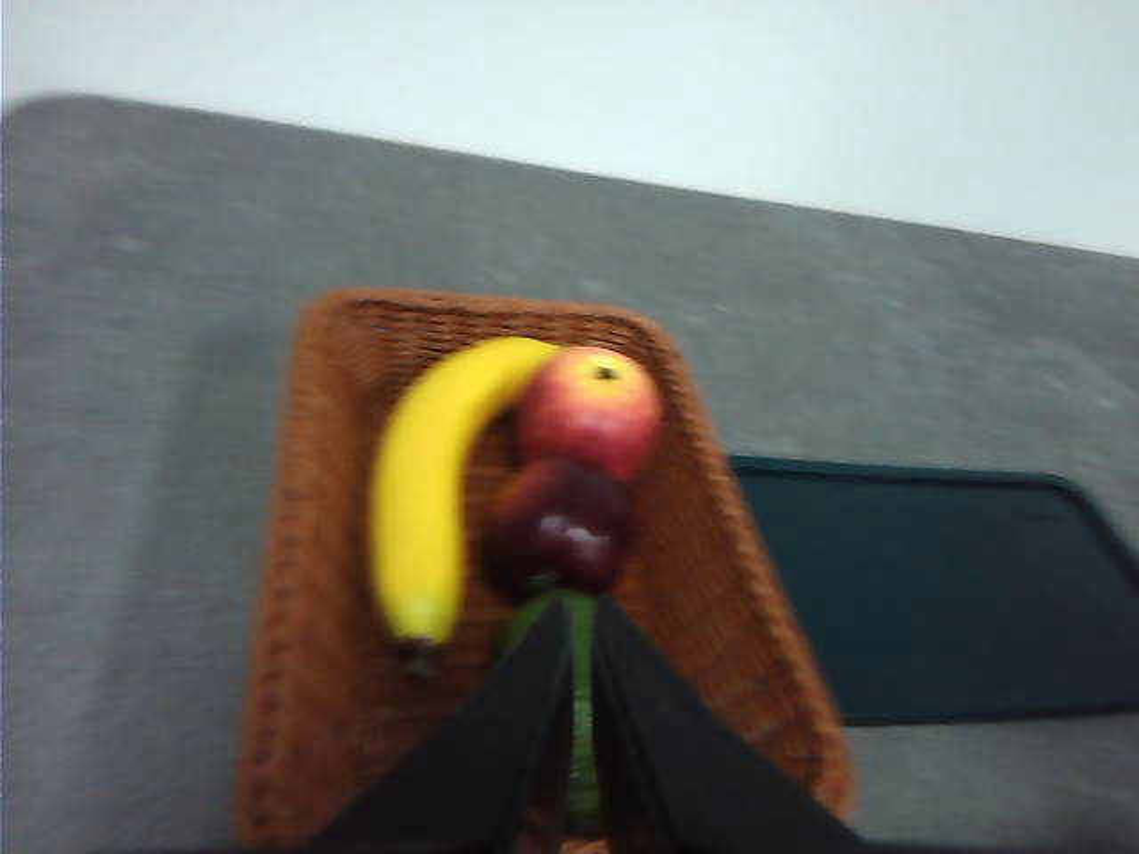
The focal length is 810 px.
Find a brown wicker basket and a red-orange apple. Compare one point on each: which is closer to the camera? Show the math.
Brown wicker basket: at (333, 712), depth ≈ 28.6 cm
Red-orange apple: at (591, 408), depth ≈ 36.9 cm
Compare the depths: 28.6 < 36.9
Closer to the camera: brown wicker basket
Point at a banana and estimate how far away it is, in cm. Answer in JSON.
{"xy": [465, 390], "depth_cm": 38.7}
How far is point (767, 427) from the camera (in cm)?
51.3
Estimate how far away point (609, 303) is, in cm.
58.0
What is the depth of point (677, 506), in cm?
38.0
